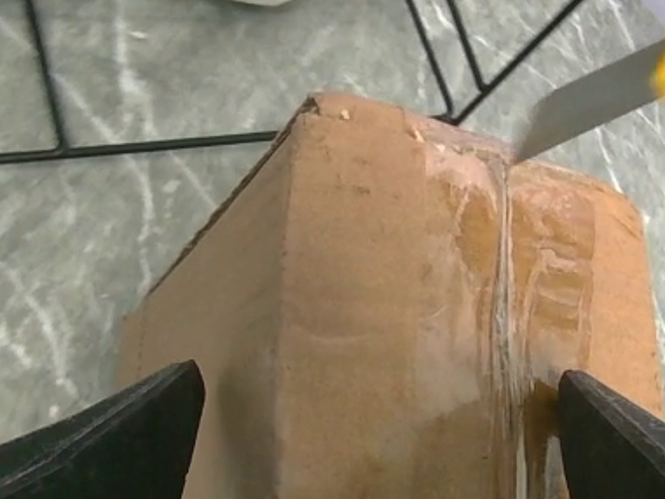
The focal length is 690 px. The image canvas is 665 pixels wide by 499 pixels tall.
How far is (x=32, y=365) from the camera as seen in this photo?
30.8 cm

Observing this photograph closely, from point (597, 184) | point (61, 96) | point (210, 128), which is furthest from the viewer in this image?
point (210, 128)

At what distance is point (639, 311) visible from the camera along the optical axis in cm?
16.0

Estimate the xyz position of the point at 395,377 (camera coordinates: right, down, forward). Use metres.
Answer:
(0.012, 0.024, 0.125)

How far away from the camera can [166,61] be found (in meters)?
0.38

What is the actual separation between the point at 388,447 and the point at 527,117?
397 millimetres

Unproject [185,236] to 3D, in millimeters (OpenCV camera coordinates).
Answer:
(-72, -6, 353)

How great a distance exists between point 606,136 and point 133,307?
1.190 ft

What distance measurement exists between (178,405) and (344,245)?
47mm

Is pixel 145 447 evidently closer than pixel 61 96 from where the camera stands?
Yes

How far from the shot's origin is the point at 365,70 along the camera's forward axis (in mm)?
429

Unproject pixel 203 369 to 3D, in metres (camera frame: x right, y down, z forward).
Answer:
(-0.031, 0.029, 0.167)

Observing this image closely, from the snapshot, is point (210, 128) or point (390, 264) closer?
point (390, 264)

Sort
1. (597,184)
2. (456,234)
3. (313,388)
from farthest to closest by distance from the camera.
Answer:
1. (597,184)
2. (456,234)
3. (313,388)

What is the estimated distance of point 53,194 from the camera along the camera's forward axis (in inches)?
13.17

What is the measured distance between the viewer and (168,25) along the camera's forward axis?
1.262ft

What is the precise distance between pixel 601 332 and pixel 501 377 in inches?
1.29

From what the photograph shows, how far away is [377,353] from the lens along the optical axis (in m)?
0.12

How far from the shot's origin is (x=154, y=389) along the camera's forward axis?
0.420ft

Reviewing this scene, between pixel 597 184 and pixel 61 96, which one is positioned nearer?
pixel 597 184

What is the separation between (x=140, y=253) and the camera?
34.2cm

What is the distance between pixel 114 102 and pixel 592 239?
0.894 feet

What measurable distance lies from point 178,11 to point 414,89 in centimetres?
14.7
